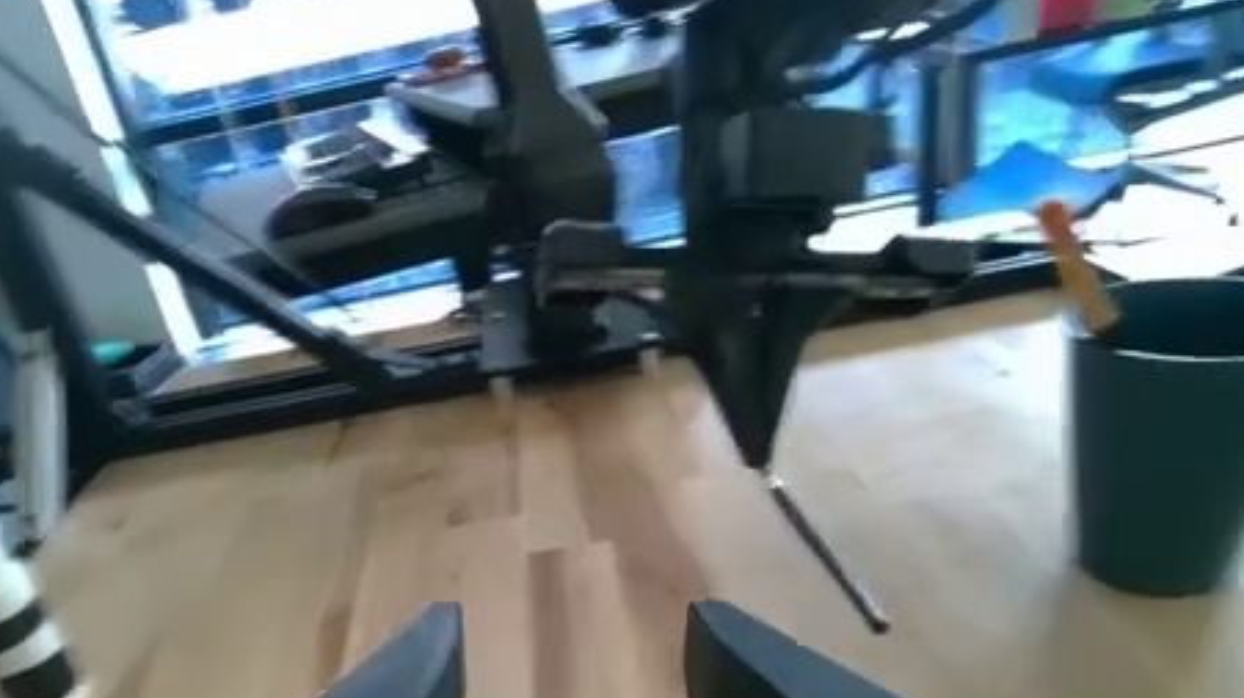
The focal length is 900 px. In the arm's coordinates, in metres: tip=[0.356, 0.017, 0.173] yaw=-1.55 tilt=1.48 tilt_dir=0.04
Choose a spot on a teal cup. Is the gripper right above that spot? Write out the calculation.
Teal cup: at (1190, 393)
Going straight down, the gripper lands: below the picture
Error right in the picture ≈ 0.206 m
Error up in the picture ≈ 0.189 m
Picture right, in the arm's axes = (cos(yaw), sin(yaw)) = (cos(-1.55), sin(-1.55)) = (0.021, -1.000)
Picture up, in the arm's axes = (-sin(yaw), cos(yaw)) = (1.000, 0.021)
Move = error right × picture right + error up × picture up = 0.206 × (0.021, -1.000) + 0.189 × (1.000, 0.021) = (0.193, -0.202) m
Target = tip + move = (0.356, 0.017) + (0.193, -0.202) = (0.549, -0.185) m
Distance to move = √(0.193² + (-0.202)²) = 0.279 m
Lined up (within 0.02 m)? 0.279 ≥ 0.02, so no
